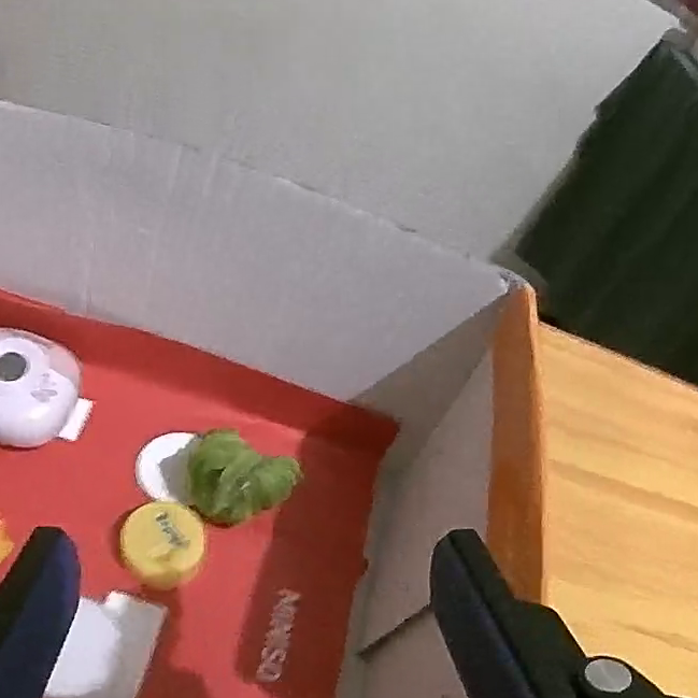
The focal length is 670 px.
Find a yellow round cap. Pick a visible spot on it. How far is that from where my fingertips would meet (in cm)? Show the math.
Where the fingertips would meet: at (255, 551), depth ≈ 12.9 cm
Yellow round cap: at (162, 545), depth ≈ 22.0 cm
Forward = object depth − fingertip depth = 22.0 − 12.9 = 9.1 cm
Right of the fingertips ≈ -3.1 cm
Down from the fingertips ≈ 2.4 cm
Straight-line distance = √(forward² + right² + down²) = √(9.1² + (-3.1)² + 2.4²) = 9.9 cm
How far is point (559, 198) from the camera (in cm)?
119.5
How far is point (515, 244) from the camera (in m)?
1.304
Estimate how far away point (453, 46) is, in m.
1.031
